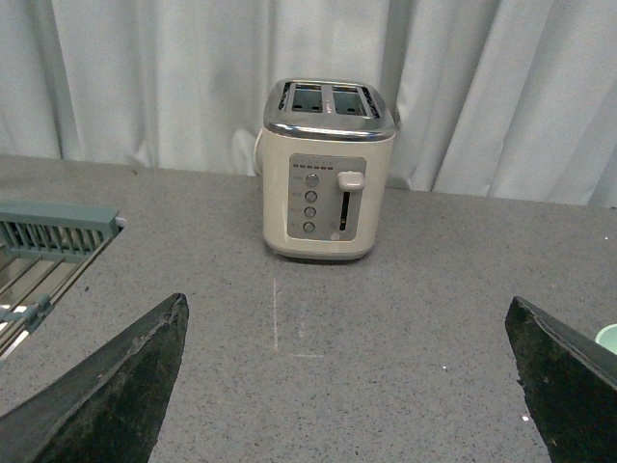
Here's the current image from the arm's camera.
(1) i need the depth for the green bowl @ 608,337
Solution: ~36.1 cm
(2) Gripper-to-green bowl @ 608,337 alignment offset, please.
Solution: right 27.5 cm, then down 19.6 cm
